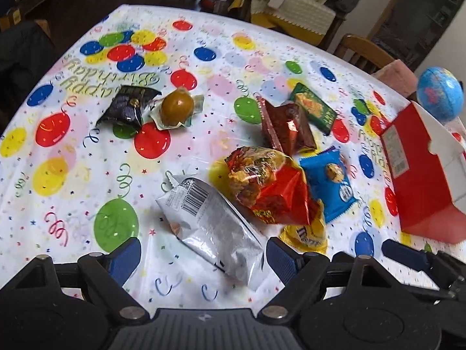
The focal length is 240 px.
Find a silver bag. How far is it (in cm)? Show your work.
Pixel: (210, 223)
Edges: (166, 192), (262, 262)
Size in pixels = sqrt((262 - 166)^2 + (262 - 192)^2) = 119 px
Real size: about 10.0 cm
Distance from the camera = focal length * real size / size in pixels = 240 * 10.0 / 119 = 20.2 cm
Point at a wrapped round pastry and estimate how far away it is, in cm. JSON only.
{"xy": [177, 106], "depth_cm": 26.7}
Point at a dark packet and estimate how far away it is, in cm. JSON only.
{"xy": [128, 106], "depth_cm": 25.1}
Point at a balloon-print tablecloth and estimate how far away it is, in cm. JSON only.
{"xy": [54, 194], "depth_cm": 21.5}
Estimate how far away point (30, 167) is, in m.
0.219
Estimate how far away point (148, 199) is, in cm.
23.5
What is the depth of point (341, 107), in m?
0.392
